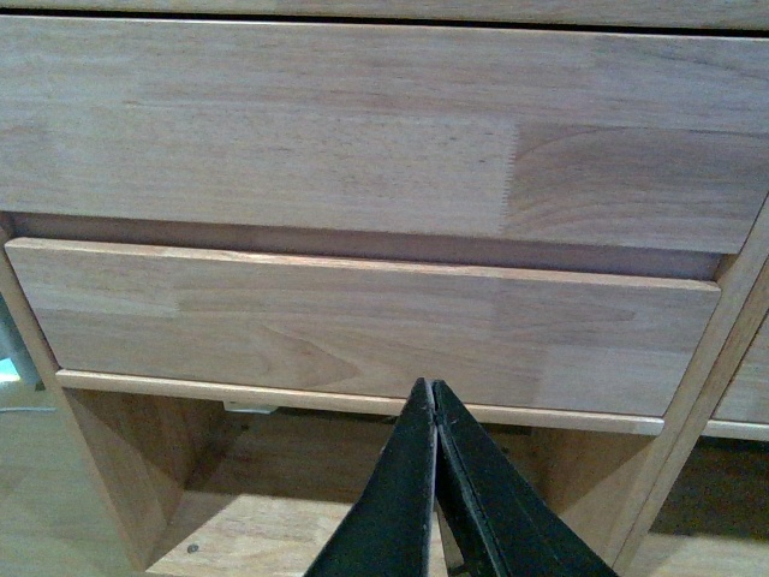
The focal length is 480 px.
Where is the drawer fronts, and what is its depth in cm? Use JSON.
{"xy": [362, 326], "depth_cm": 38.6}
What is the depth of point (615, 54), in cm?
26.5
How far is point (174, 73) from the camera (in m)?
0.293
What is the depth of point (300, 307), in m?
0.381
